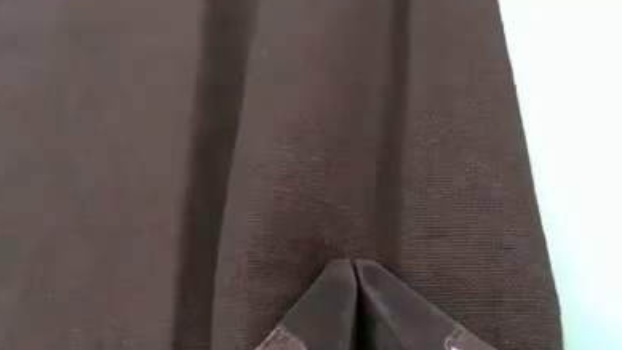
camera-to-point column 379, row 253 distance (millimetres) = 128
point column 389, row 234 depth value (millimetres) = 130
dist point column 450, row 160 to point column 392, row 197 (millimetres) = 18
